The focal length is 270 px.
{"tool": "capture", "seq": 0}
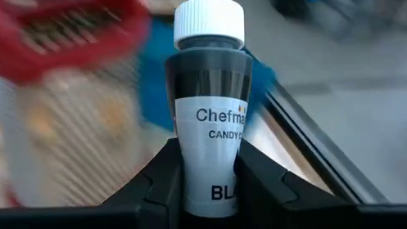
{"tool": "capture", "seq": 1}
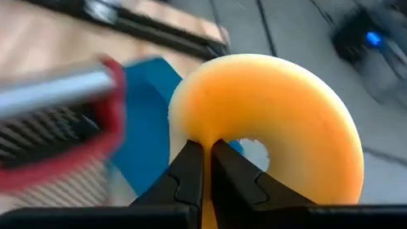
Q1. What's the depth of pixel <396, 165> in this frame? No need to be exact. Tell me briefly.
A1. Somewhere near 2420 millimetres.

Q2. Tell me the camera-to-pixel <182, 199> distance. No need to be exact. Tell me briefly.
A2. Maybe 62 millimetres.

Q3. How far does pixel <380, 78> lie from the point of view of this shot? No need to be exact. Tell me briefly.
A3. Approximately 3062 millimetres.

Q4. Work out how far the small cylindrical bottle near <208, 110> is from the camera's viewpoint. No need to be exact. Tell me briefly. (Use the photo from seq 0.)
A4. 86 millimetres.

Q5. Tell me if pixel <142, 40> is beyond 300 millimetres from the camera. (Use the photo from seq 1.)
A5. Yes.

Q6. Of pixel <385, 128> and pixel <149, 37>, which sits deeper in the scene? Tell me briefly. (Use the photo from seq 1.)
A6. That would be pixel <385, 128>.

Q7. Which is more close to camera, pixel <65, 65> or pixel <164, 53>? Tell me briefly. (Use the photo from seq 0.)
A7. Pixel <65, 65> is in front.

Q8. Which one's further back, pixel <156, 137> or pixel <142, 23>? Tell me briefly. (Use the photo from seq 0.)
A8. I think pixel <156, 137>.

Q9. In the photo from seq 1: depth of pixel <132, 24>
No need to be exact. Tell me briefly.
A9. Approximately 623 millimetres.

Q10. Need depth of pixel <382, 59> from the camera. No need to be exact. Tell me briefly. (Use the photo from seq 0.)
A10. Its depth is about 3035 millimetres.

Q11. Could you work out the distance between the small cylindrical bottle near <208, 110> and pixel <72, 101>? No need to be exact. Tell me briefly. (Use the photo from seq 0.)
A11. 126 millimetres or so.

